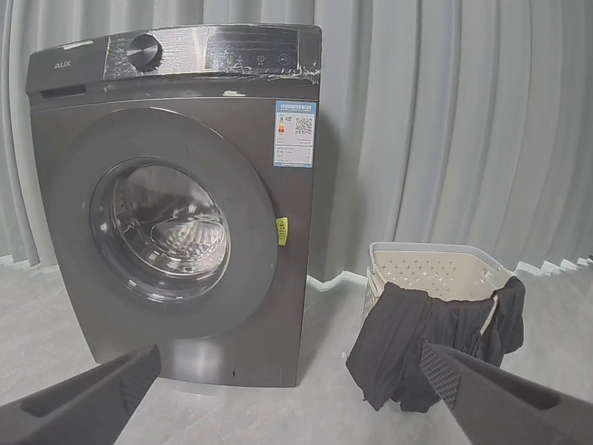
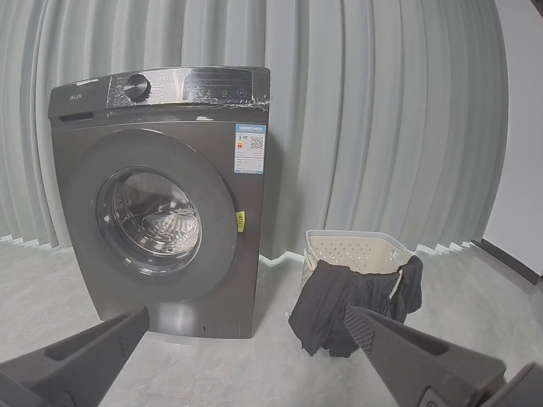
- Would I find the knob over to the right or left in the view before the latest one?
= left
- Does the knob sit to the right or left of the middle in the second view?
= left
